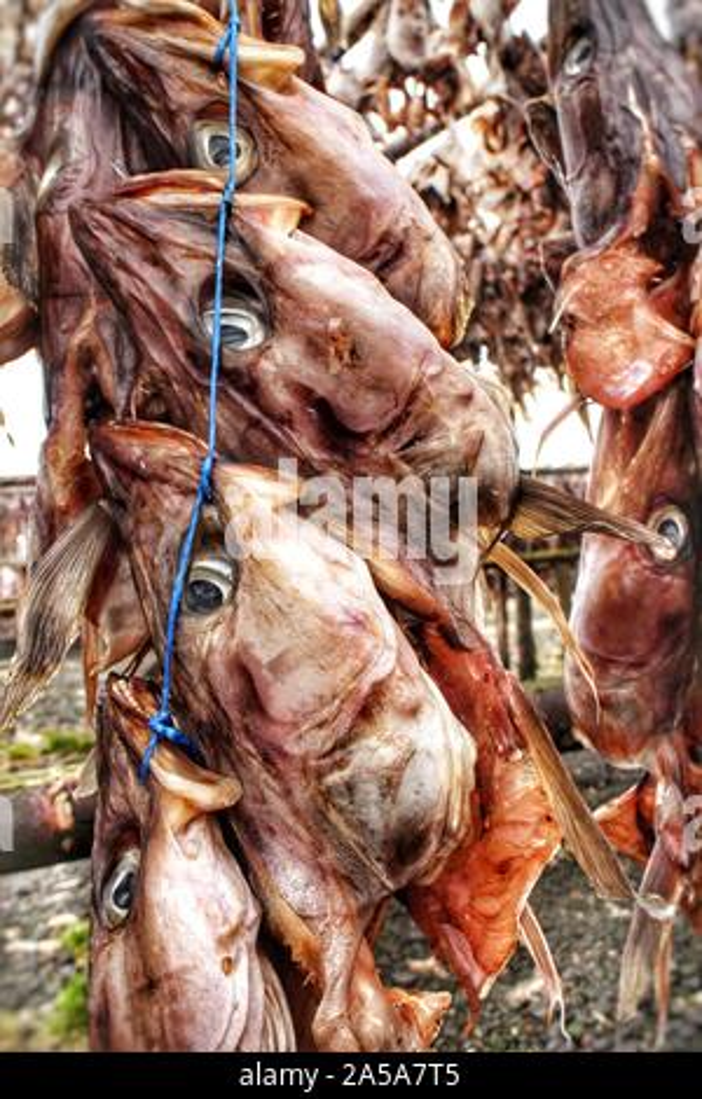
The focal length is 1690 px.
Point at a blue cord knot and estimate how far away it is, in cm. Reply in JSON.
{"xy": [164, 735], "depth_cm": 86.0}
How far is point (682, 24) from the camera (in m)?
1.217
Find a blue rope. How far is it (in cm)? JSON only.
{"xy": [204, 478], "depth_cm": 86.0}
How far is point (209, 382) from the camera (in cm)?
89.3
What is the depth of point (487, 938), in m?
0.925
